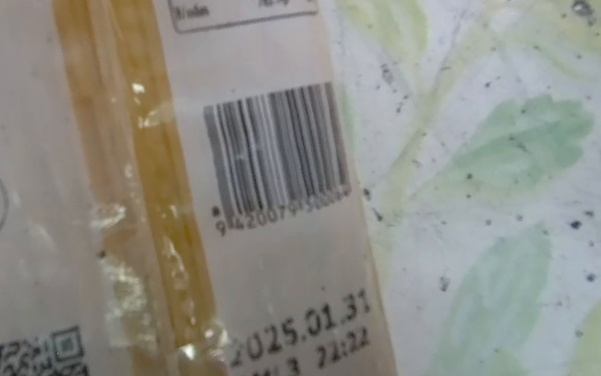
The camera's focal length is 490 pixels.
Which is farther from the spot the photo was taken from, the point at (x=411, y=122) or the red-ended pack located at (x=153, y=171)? The point at (x=411, y=122)
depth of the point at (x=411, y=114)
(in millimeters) 129 millimeters
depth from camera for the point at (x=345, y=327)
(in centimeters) 9.4 centimeters
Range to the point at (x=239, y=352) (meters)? 0.082 meters
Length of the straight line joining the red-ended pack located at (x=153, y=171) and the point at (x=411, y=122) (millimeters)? 74 millimeters
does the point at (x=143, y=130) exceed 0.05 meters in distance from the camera Yes
